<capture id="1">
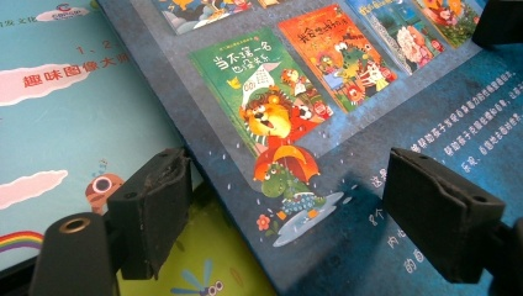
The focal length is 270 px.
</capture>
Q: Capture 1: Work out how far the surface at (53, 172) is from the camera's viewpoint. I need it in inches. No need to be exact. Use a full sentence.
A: The surface at (53, 172) has a depth from the camera of 4 inches.
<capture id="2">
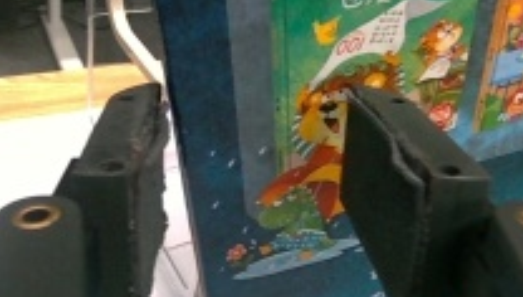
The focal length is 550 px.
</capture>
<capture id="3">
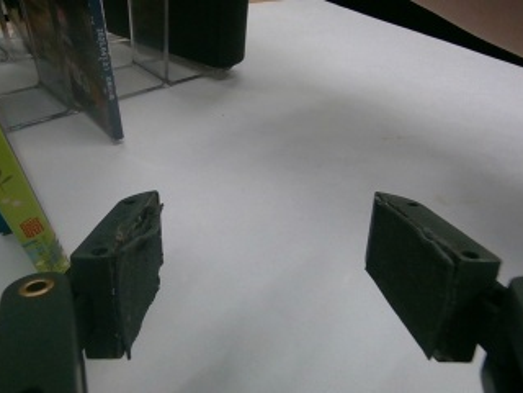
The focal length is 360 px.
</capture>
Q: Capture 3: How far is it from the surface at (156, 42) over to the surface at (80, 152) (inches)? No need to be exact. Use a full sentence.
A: In the real scene, the surface at (156, 42) and the surface at (80, 152) are separated by 5 inches, point to point.
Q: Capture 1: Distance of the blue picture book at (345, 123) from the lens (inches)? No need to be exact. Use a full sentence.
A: The blue picture book at (345, 123) sits 4 inches from the camera.
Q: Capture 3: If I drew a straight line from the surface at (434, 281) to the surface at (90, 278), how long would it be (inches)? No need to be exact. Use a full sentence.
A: The straight-line distance between the surface at (434, 281) and the surface at (90, 278) is 3 inches.
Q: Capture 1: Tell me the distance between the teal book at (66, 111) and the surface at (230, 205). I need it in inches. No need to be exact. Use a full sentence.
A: The segment joining the teal book at (66, 111) and the surface at (230, 205) has a length of 4 inches.
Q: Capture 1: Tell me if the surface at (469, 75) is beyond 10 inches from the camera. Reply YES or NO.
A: NO
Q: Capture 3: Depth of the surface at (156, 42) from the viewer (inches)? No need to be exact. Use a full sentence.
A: The distance from the camera to the surface at (156, 42) comes out to 11 inches.
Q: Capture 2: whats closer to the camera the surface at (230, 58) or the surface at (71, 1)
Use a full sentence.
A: From the camera's viewpoint, the closer of the surface at (230, 58) and the surface at (71, 1) is the surface at (230, 58).
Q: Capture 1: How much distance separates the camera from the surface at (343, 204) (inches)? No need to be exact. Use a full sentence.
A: Looking through the camera, the surface at (343, 204) is about 4 inches away.
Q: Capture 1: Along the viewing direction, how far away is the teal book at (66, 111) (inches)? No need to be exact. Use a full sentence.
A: The teal book at (66, 111) sits 5 inches from the camera.
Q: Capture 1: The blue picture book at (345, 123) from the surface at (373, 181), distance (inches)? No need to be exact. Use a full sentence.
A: A string stretched from the blue picture book at (345, 123) to the surface at (373, 181) would measure 1 inch.
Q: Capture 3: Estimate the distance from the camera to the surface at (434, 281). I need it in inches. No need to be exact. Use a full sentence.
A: The surface at (434, 281) has a depth from the camera of 3 inches.
